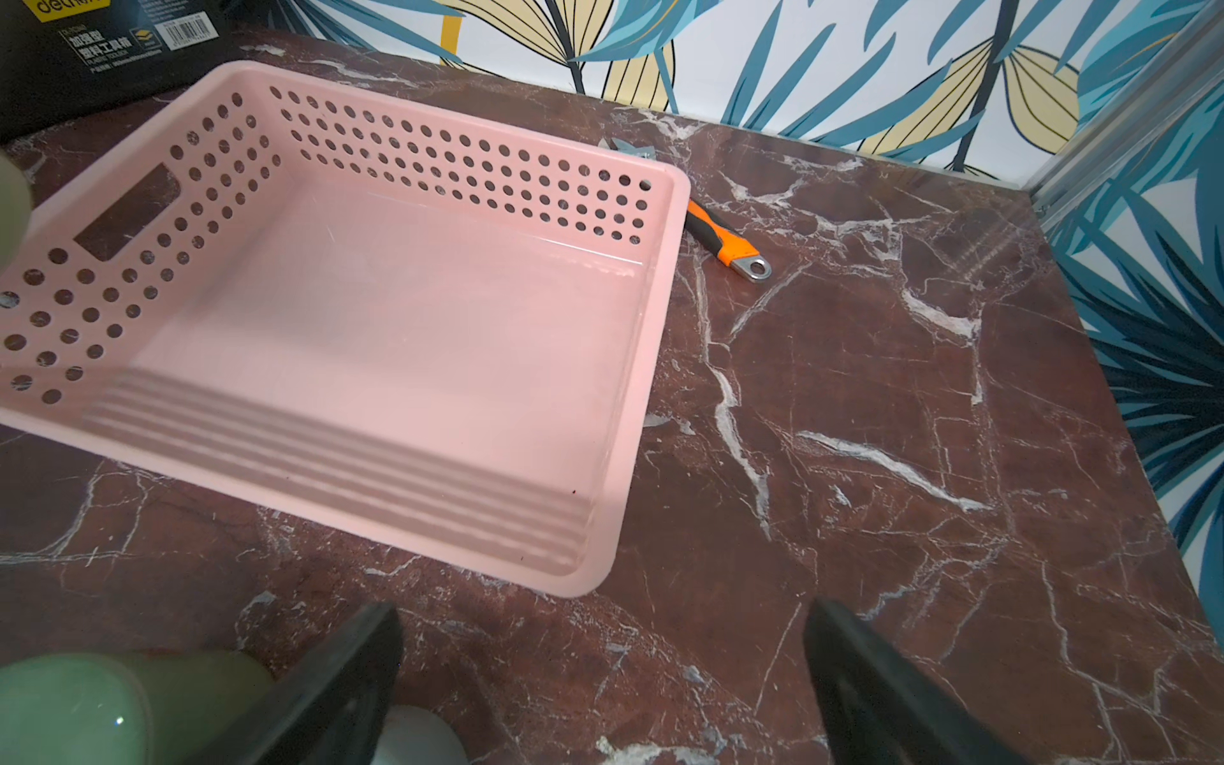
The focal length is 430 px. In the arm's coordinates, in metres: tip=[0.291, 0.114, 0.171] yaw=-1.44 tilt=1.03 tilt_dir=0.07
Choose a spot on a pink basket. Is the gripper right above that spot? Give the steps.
Pink basket: at (359, 338)
Going straight down, the gripper lands at: (575, 650)
Error right in the picture ≈ -0.159 m
Error up in the picture ≈ 0.175 m
Picture right, in the arm's axes = (cos(yaw), sin(yaw)) = (cos(-1.44), sin(-1.44)) = (0.130, -0.991)
Picture up, in the arm's axes = (-sin(yaw), cos(yaw)) = (0.991, 0.130)
Move = error right × picture right + error up × picture up = -0.159 × (0.130, -0.991) + 0.175 × (0.991, 0.130) = (0.153, 0.180) m
Goal = tip + move = (0.291, 0.114) + (0.153, 0.180) = (0.444, 0.294) m
Distance to move = √(0.153² + 0.180²) = 0.236 m
Lined up (within 0.02 m)? 0.236 ≥ 0.02, so no
